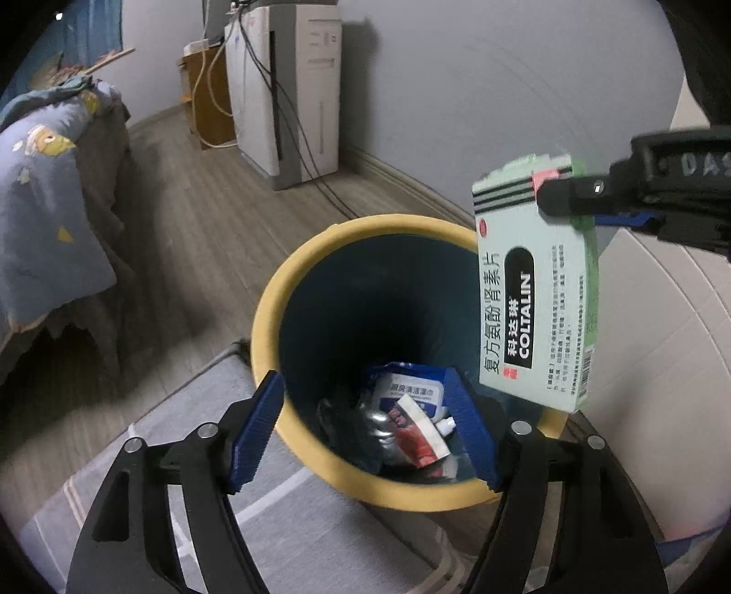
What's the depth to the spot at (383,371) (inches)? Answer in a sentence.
That's 14.4 inches.
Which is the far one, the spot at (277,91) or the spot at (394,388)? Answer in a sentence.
The spot at (277,91) lies farther out.
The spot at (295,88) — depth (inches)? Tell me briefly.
22.2 inches from the camera.
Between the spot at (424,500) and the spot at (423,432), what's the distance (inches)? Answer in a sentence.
My estimate is 8.0 inches.
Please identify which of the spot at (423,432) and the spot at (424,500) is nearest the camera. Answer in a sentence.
It's the spot at (424,500).
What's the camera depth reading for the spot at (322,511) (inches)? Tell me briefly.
Approximately 5.6 inches.
